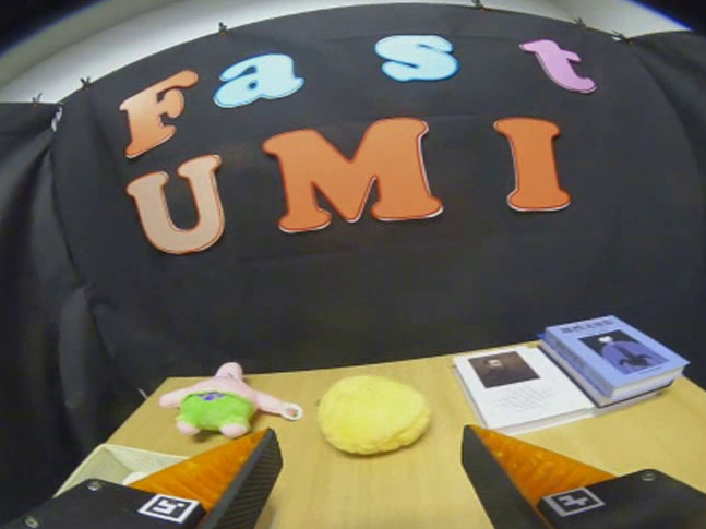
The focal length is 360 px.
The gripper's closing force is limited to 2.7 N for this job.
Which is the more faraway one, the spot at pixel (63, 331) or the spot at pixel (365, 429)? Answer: spot at pixel (63, 331)
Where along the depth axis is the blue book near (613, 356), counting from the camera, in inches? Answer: 18.5
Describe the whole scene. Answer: A light wooden table stands in front of a black cloth backdrop with large colourful letters on it. Soft toys and books sit on the table, and part of a pale container shows at the lower left. Two gripper fingers with orange inner parts reach in from the bottom of the view.
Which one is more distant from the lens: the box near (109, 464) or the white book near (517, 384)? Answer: white book
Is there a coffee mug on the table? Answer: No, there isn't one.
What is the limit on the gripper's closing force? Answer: The closing force is limited to 2.7 N.
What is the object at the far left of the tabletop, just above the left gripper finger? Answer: It is a pink plush toy wearing green shorts.
